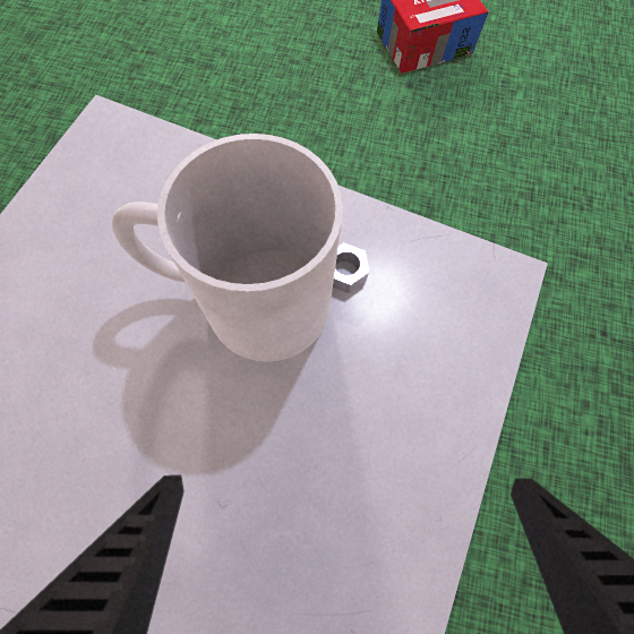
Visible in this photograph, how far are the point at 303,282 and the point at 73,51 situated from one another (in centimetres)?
32.3

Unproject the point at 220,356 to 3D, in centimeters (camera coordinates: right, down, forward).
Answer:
(-5.9, 2.4, 27.7)

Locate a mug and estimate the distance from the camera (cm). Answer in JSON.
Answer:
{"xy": [247, 238], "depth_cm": 27.9}

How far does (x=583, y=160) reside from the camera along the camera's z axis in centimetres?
33.7

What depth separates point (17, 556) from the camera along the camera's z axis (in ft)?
0.776

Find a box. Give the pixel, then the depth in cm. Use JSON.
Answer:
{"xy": [429, 30], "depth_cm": 33.3}

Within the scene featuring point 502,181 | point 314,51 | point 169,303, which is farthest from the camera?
point 314,51

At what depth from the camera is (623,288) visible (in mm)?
301

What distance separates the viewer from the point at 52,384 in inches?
10.55

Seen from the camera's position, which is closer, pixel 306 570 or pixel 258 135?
pixel 258 135

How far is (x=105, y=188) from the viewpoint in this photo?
1.038 ft

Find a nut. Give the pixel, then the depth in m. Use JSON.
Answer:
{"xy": [354, 259], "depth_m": 0.294}

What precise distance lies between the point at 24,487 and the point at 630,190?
1.422 ft

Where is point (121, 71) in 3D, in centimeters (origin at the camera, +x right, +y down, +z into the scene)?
(-15.2, -19.1, 35.6)

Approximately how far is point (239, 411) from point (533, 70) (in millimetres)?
350

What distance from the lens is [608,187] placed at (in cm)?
32.9

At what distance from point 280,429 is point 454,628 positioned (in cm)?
13.4

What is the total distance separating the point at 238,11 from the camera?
38.2 centimetres

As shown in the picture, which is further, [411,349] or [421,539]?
[411,349]

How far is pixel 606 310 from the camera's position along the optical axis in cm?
29.5
